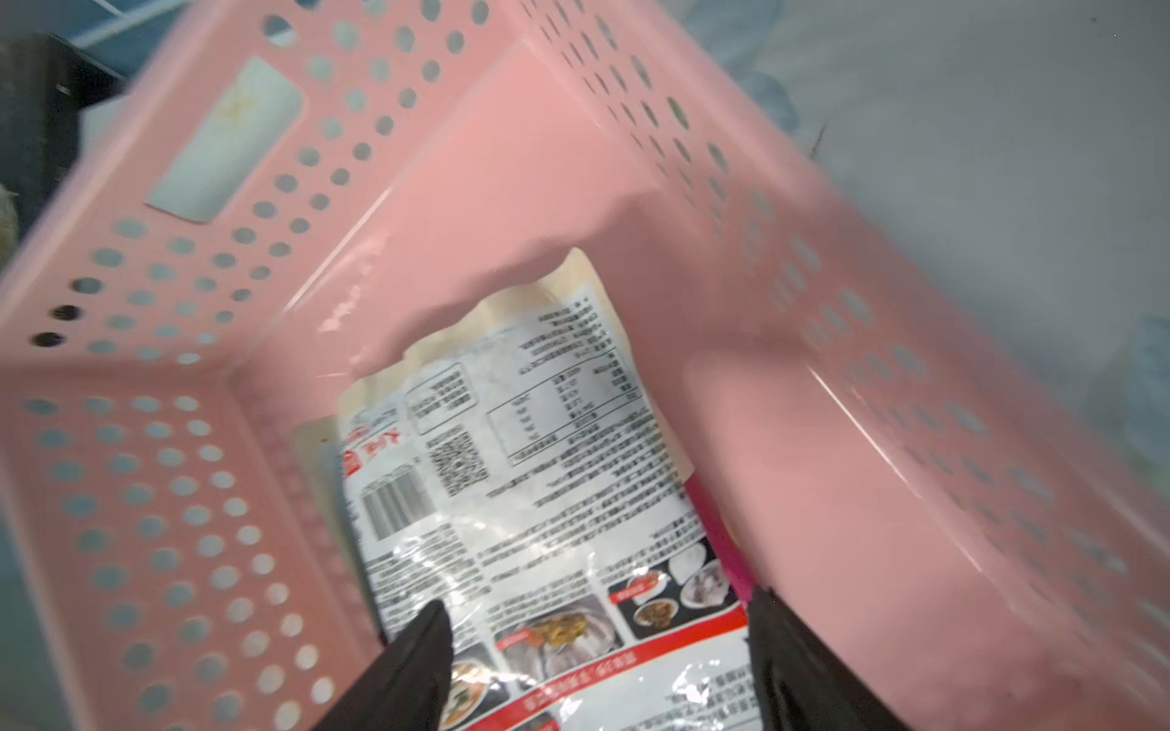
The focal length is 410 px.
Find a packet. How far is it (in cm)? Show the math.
Position in the image: (538, 455)
Opposite edges: (382, 628), (688, 479)
Size in pixels = √((688 − 382)² + (628 − 479)²) = 340 px
Actual size ≈ 13.2 cm
Distance from the camera = focal length × actual size / size in pixels = 410 × 13.2 / 340 = 15.9 cm
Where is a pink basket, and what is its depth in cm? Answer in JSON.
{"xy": [189, 506], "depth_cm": 18.4}
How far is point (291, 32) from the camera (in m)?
0.144
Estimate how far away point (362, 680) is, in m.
0.068
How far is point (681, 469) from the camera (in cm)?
15.4
